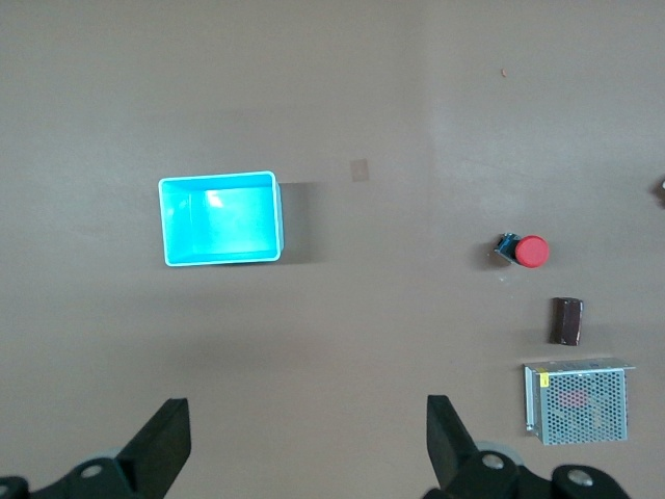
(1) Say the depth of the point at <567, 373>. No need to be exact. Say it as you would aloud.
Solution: Twenty-one inches.
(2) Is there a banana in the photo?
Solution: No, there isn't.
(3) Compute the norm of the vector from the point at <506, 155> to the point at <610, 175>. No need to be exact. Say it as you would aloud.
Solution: Six inches.
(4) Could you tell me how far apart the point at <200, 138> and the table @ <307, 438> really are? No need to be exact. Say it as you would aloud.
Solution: Eighteen inches.
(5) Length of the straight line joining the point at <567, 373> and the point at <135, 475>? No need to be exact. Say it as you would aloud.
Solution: Twenty-two inches.
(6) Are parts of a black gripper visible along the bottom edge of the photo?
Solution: Yes, they are.
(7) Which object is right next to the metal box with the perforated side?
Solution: A small dark block is next to the perforated metal box.
